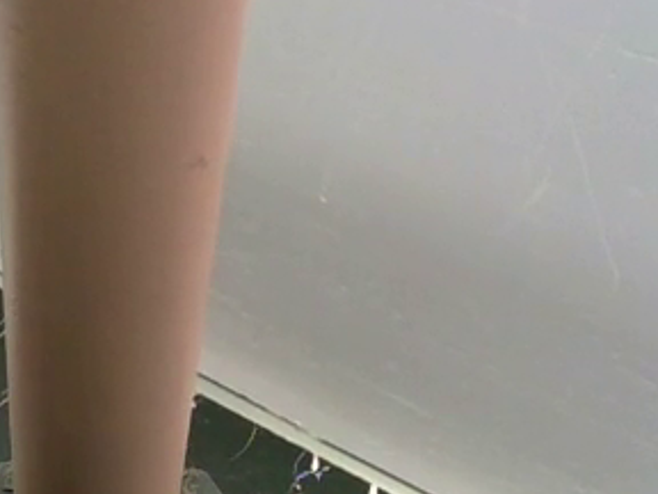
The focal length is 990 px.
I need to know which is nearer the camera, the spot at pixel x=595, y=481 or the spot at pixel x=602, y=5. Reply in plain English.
The spot at pixel x=602, y=5, by the look of it.
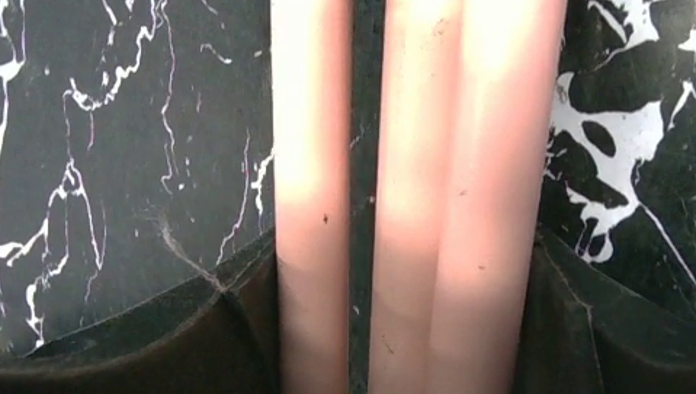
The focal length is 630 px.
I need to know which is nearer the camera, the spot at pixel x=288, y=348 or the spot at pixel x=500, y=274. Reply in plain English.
The spot at pixel x=500, y=274, by the look of it.
